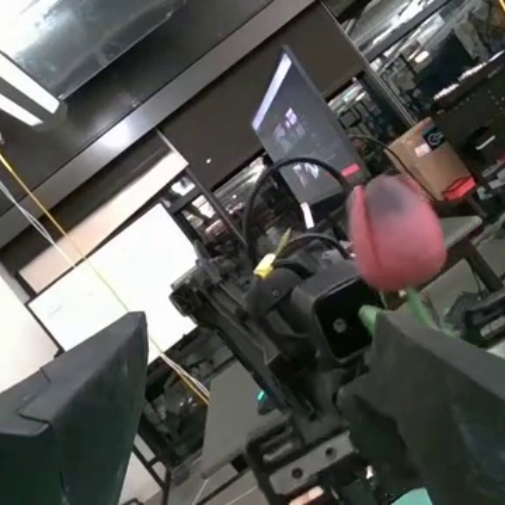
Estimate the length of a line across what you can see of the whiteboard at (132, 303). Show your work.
Physical size ≈ 84.6 cm
Endpoints: (94, 254), (167, 348)
Size in the image = sqrt((167 - 94)^2 + (348 - 254)^2) = 119 px
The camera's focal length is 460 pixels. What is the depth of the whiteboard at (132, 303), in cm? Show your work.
Distance = focal length * physical size / size in the image = 460 * 84.6 / 119 = 327.0 cm
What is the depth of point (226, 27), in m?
3.45
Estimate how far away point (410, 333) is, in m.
0.09
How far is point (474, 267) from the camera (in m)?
2.42
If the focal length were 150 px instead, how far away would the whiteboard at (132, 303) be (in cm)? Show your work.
Distance = focal length * physical size / size in the image = 150 * 84.6 / 119 = 106.6 cm
